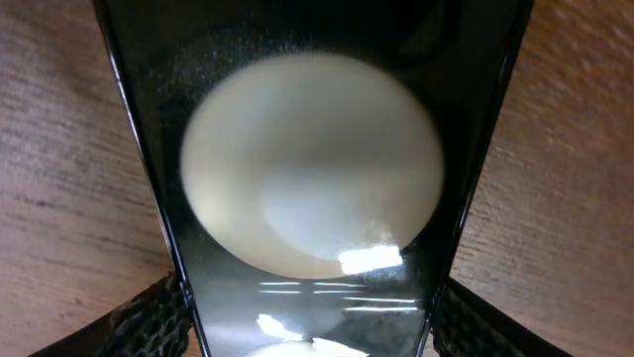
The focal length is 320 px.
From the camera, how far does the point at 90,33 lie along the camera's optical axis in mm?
65

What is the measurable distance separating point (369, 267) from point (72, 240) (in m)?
0.09

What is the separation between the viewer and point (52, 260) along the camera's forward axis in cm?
9.8

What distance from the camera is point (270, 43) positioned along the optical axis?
0.06 meters

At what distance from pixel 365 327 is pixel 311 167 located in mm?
59

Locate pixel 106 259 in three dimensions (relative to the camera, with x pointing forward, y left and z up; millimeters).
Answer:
(97, 65, -24)

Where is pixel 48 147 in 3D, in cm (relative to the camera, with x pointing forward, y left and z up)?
(8.0, 6.8, 0.8)

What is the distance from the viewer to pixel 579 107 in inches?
2.87

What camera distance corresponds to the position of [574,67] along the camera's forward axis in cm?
6.9

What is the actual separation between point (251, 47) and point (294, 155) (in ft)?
0.08

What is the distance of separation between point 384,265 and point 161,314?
0.06 metres

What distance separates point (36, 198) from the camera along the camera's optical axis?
8.7cm

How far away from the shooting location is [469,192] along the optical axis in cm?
8.2

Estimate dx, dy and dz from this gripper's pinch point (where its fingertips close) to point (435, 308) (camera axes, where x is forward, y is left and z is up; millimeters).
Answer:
(3, -37, -6)

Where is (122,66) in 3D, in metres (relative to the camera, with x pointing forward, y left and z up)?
(0.067, 0.041, 0.024)

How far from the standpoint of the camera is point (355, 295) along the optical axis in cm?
9.5

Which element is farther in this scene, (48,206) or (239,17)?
(48,206)

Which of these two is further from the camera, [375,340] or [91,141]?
[375,340]

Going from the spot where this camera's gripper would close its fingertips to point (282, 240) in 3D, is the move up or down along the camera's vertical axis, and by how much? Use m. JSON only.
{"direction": "up", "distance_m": 0.018}

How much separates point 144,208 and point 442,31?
0.279 feet

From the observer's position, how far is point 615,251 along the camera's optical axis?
0.09m

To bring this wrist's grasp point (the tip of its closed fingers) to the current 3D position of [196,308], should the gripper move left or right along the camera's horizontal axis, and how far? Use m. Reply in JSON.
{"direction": "left", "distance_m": 0.037}

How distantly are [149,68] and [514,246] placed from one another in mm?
105

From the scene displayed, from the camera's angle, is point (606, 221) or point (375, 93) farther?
point (606, 221)

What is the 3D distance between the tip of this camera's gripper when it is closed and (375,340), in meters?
0.03
